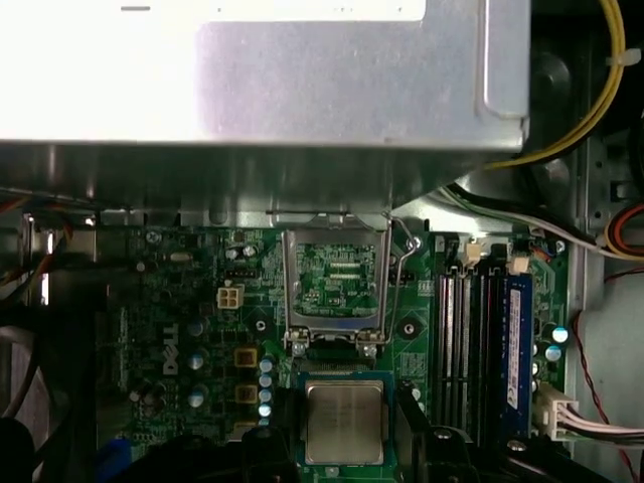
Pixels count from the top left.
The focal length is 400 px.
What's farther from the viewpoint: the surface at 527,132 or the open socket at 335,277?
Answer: open socket at 335,277
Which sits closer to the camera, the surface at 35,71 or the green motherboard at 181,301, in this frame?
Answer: surface at 35,71
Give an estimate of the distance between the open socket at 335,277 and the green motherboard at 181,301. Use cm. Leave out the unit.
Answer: 8.0
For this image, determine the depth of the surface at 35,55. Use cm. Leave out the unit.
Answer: 6.0
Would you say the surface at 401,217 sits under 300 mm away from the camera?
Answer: Yes.
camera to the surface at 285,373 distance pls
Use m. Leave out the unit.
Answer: 0.198
